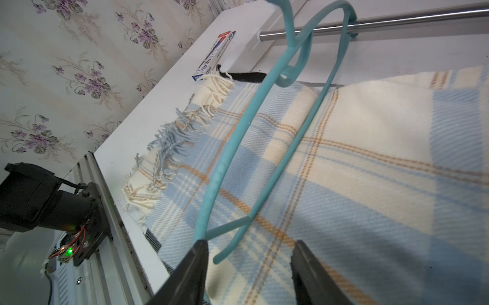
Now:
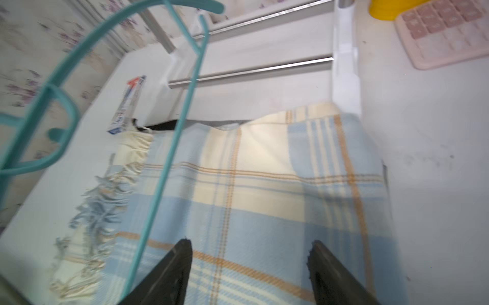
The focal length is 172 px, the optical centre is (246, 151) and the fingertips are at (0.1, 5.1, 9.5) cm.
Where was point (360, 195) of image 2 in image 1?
out of view
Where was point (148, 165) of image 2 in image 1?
[223, 111]
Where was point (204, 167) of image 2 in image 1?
[286, 124]
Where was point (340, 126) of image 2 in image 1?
out of view
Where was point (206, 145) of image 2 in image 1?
[292, 102]
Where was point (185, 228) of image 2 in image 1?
[246, 183]
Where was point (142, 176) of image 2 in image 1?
[214, 120]
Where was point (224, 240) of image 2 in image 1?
[291, 213]
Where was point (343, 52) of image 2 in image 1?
out of view
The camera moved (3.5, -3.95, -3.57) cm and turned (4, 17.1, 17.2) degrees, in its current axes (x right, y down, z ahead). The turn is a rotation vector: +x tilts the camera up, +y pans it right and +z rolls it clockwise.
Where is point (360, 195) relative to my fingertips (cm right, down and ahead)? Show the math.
Same point in image 1: out of view, so can't triangulate
Estimated depth ≈ 15.6 cm
Right of the camera ≈ 10.4 cm
Down from the camera ≈ 3.7 cm
Offset = (right, down, depth) - fingertips = (10.4, 3.7, 15.6) - (0.1, 5.1, 9.5) = (10.3, -1.4, 6.1) cm
Would the fingertips close on that exact spot? no
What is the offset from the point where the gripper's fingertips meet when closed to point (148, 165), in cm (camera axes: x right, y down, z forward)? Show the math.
Same point in image 1: (223, 111)
Lens distortion: small, but non-square pixels can throw off triangulation
Estimated depth ≈ 29.5 cm
Right of the camera = (x - centre x) · depth / focal length = (148 - 246) · 29.5 / 172 = -16.8 cm
Down from the camera = (y - centre y) · depth / focal length = (165 - 151) · 29.5 / 172 = 2.4 cm
Offset = (right, down, depth) - fingertips = (-16.8, 2.4, 29.5) - (0.1, 5.1, 9.5) = (-16.9, -2.7, 20.0) cm
Would the fingertips close on that exact spot? no
